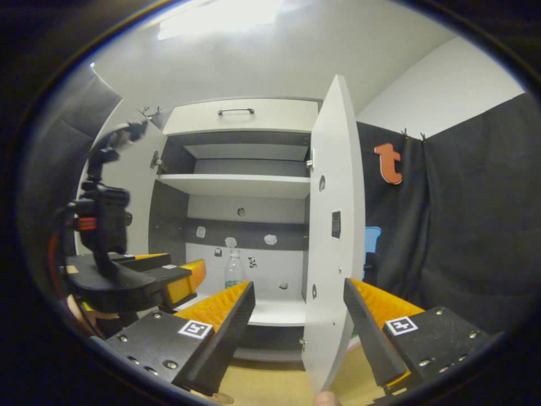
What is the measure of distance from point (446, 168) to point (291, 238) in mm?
995

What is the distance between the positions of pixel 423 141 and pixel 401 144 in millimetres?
219

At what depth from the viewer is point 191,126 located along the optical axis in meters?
0.551

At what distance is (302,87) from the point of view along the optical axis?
150.1cm

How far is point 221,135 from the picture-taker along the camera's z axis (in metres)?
0.557

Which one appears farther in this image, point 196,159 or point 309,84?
point 309,84

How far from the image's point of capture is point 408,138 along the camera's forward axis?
34.77 inches

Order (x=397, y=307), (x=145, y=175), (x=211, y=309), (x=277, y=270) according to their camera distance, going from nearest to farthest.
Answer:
(x=397, y=307) < (x=211, y=309) < (x=145, y=175) < (x=277, y=270)

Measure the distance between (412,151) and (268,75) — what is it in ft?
4.954

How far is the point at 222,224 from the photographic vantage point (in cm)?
75.4

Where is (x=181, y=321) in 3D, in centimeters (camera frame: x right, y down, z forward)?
(-5.3, 7.3, 7.1)

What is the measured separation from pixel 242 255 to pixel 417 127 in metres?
1.589

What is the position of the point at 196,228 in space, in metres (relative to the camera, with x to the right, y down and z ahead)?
(-0.336, 0.126, 0.757)

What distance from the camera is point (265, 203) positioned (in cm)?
76.1

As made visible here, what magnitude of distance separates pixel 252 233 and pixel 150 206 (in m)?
0.423

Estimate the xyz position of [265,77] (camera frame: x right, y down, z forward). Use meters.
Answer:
(-0.109, -1.415, 1.399)

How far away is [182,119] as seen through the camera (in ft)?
1.863

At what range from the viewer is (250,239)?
2.411ft

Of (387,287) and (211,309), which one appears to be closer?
(211,309)

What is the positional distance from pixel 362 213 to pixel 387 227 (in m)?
0.824

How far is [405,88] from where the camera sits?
1037mm

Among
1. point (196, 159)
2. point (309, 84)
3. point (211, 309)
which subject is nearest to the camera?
point (211, 309)

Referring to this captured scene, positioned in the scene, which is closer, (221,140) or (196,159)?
(221,140)
